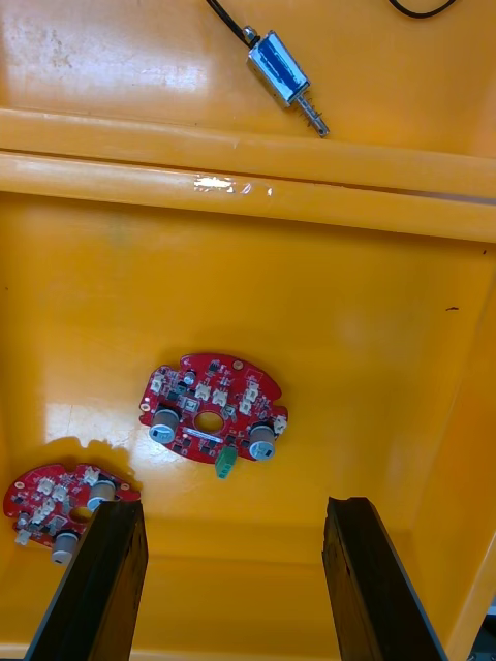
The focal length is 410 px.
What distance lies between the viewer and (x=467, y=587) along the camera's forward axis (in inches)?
9.83

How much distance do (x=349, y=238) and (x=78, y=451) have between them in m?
0.225

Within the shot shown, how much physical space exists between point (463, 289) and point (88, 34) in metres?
0.244

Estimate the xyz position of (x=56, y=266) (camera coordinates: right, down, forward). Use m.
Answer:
(-0.105, -0.031, 0.233)

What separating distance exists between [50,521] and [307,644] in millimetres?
197

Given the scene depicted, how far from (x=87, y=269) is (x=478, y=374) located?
0.800ft

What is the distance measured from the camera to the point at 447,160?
0.158 metres

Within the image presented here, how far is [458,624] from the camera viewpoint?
0.259 meters

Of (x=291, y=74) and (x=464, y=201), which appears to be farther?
(x=291, y=74)

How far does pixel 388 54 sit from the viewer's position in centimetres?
20.0

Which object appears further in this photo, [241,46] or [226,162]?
[241,46]

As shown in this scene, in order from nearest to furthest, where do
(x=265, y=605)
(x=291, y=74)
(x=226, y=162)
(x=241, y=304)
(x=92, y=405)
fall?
(x=226, y=162), (x=291, y=74), (x=241, y=304), (x=92, y=405), (x=265, y=605)

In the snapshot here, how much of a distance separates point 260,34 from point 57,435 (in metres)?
0.266

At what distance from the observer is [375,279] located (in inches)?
9.37

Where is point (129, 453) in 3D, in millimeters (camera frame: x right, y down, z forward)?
(-75, 92, 278)

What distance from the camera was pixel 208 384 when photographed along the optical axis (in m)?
0.246

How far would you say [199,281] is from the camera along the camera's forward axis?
0.237 m

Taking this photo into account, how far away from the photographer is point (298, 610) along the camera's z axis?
29.2cm

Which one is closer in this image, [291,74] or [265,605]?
[291,74]

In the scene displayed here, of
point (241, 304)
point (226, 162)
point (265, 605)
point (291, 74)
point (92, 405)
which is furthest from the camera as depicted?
point (265, 605)

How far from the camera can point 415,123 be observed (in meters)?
0.211

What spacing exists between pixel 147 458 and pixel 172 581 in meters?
0.104

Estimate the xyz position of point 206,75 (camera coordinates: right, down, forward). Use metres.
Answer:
(-0.016, -0.123, 0.202)
